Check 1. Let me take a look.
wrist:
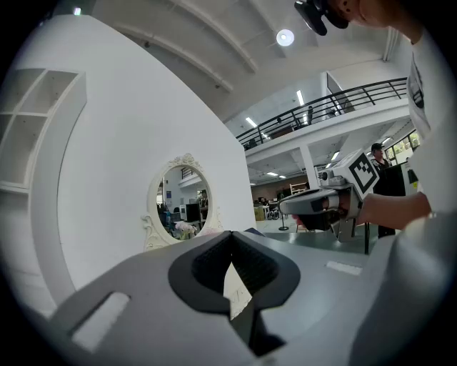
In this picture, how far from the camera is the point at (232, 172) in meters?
1.30
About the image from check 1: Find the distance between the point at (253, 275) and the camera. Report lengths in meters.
0.07
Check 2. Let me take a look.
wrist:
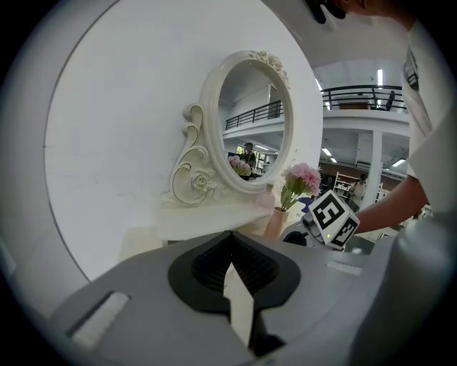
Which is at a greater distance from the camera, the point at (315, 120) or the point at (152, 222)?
point at (315, 120)
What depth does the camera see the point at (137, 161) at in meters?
0.26
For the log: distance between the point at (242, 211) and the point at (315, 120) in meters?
1.02
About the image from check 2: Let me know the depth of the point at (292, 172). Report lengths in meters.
0.31
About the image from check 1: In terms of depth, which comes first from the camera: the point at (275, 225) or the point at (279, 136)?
point at (279, 136)
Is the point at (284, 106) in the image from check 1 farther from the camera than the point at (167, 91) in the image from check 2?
yes
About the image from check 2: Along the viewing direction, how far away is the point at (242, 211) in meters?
0.39
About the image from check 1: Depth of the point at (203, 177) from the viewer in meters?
0.92
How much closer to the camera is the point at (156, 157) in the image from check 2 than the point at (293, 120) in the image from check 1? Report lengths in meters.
2.43
